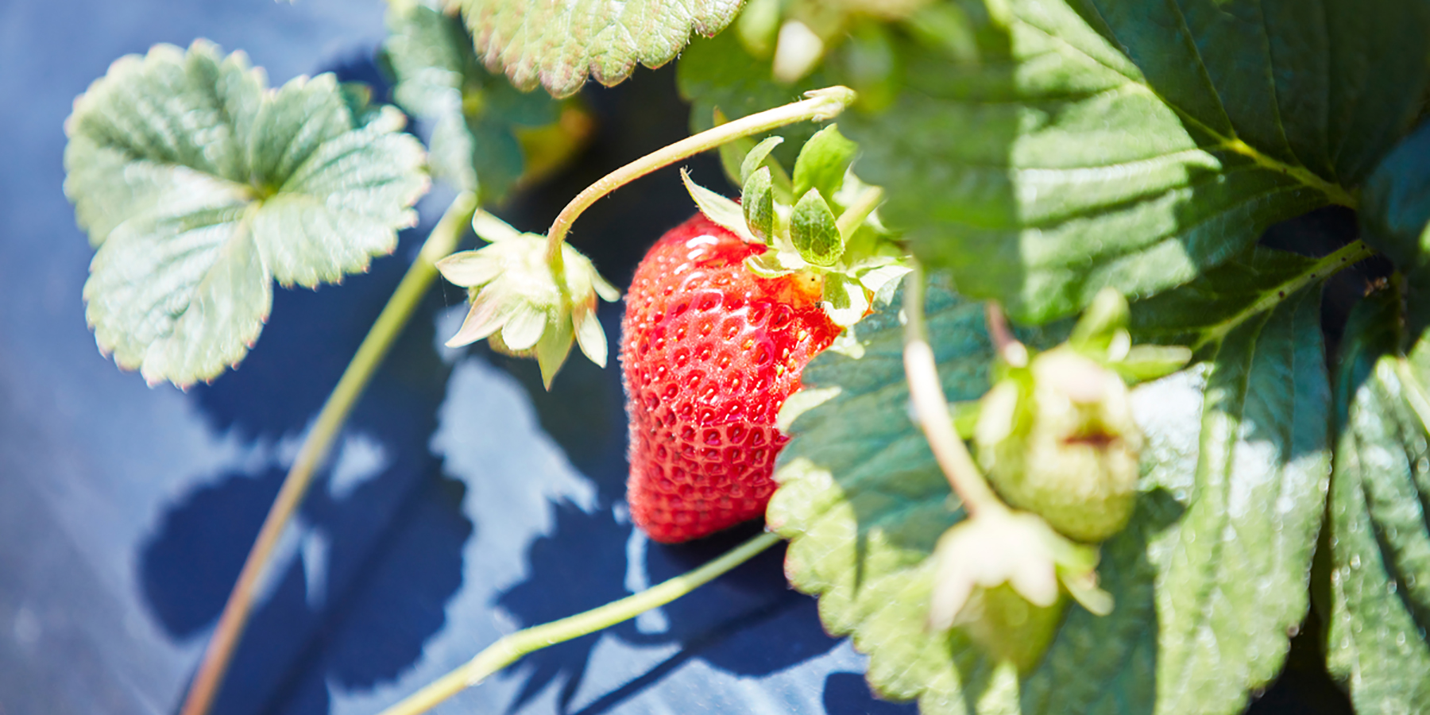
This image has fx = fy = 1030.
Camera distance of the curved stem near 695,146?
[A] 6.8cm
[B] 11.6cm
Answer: B
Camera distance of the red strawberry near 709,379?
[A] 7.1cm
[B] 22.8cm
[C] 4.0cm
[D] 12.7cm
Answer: D
